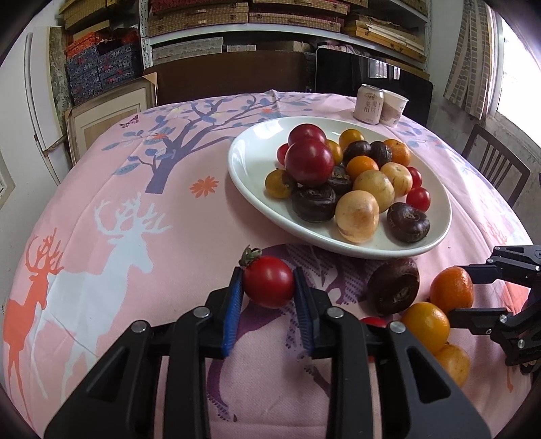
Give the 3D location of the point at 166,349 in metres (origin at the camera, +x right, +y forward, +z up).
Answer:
(-0.040, 0.064, -0.050)

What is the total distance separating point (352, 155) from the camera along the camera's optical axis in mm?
211

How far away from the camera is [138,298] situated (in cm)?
12.6

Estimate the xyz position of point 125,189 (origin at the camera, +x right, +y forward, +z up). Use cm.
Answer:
(-17.6, 21.3, 4.1)

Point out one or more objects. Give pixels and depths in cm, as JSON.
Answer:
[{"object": "cherry tomato", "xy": [269, 282], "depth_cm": 10.6}]

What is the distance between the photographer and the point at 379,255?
0.119 metres

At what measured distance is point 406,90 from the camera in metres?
0.961

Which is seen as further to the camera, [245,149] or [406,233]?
[245,149]

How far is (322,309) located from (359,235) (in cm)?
7.8

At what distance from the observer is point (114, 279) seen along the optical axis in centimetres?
13.3

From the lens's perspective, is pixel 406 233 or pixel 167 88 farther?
pixel 167 88

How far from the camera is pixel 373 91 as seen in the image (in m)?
0.351

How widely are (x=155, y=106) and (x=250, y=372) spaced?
3.850 ft

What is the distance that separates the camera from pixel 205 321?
7.4 cm

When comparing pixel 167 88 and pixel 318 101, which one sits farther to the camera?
pixel 167 88

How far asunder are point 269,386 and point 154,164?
0.286 metres

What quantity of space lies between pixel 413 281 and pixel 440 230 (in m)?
0.073

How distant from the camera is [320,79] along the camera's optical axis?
3.000 ft
